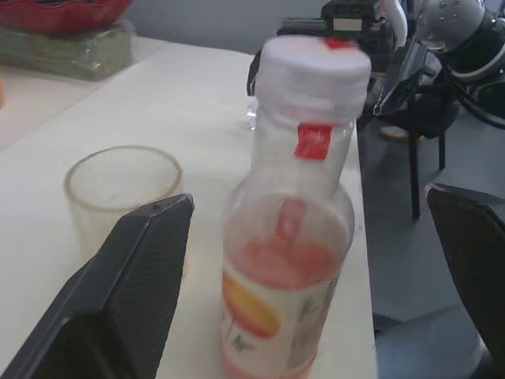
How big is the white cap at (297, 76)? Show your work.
Physical span ≈ 3.7 cm
Edges: (258, 70), (366, 89)
Span in pixels = √((366 − 258)² + (89 − 70)²) = 110 px
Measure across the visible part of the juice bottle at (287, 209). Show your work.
Physical span ≈ 5.6 cm
Edges: (229, 203), (353, 216)
Span in pixels = √((353 − 229)² + (216 − 203)²) = 125 px
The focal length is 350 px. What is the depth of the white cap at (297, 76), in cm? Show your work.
Depth = focal length × physical span / span in pixels = 350 × 3.7 / 110 = 11.8 cm
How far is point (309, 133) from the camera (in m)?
0.119
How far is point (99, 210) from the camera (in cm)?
18.6
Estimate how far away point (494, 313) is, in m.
0.069
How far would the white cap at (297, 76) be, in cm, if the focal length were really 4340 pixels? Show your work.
Depth = focal length × physical span / span in pixels = 4340 × 3.7 / 110 = 146.0 cm
